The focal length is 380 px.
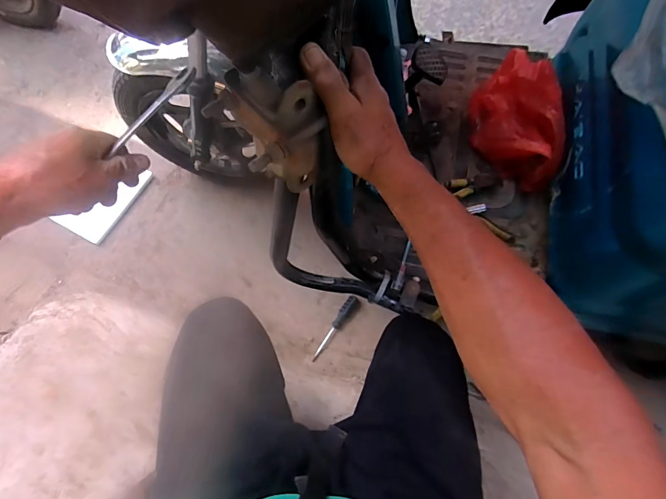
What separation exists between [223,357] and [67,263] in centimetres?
75.1

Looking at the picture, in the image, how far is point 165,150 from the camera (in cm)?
104.1

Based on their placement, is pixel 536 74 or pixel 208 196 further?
pixel 208 196

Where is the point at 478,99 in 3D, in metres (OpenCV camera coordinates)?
(0.331, -0.342, 0.856)

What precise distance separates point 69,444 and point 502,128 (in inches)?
44.25

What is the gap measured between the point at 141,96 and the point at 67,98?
70.0 cm

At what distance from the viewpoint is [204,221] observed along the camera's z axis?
1.146 meters

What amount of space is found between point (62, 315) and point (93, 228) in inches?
10.21

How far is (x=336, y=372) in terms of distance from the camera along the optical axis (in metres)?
0.934

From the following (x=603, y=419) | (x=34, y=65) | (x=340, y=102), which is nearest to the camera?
(x=603, y=419)

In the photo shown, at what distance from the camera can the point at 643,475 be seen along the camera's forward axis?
207 millimetres

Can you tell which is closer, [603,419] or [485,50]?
[603,419]

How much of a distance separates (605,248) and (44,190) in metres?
0.681

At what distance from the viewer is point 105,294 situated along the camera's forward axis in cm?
102.6

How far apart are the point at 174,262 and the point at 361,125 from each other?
3.056 feet

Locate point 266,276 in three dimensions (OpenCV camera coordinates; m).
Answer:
(-0.180, 0.074, 1.023)

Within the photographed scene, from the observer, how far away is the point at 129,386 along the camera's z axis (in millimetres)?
887

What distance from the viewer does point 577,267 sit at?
626mm

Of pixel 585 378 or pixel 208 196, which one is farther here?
pixel 208 196

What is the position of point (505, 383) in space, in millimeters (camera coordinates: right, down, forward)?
(120, 93, 262)

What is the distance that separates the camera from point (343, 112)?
318mm

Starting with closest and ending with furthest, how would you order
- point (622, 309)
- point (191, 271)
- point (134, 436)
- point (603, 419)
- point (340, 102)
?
point (603, 419), point (340, 102), point (622, 309), point (134, 436), point (191, 271)

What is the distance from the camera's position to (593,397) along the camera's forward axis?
0.230 metres
